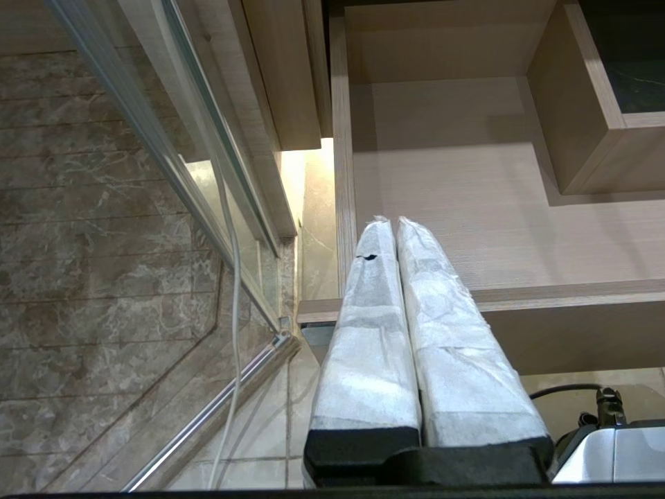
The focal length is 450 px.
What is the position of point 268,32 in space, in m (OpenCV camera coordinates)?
(-0.066, -0.222, 0.463)

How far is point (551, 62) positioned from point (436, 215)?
223 mm

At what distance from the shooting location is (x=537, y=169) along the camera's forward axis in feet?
1.750

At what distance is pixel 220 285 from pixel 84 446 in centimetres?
27.5

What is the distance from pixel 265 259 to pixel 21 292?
1.237ft

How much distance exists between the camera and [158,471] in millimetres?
573

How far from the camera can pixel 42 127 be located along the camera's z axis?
2.773 feet

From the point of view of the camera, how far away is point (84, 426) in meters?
0.607

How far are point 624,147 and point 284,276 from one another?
1.549ft

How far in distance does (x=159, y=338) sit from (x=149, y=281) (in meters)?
0.096

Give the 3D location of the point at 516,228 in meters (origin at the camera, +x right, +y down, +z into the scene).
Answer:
(0.210, -0.024, 0.502)

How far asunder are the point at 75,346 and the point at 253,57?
482 mm

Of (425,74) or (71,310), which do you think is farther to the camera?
(71,310)

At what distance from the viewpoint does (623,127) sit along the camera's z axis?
1.360ft

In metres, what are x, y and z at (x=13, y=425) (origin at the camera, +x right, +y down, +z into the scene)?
(-0.429, 0.237, 0.614)

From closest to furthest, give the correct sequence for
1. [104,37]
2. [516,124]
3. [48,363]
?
[104,37] < [516,124] < [48,363]

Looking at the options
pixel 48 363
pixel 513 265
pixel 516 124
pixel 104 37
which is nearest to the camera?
pixel 104 37

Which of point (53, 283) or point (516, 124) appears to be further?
point (53, 283)

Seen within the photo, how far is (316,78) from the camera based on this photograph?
51.2 cm

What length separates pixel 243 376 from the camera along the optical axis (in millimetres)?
620

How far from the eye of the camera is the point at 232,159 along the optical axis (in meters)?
0.502

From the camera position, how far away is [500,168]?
0.536 m

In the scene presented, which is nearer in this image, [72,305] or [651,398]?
[651,398]
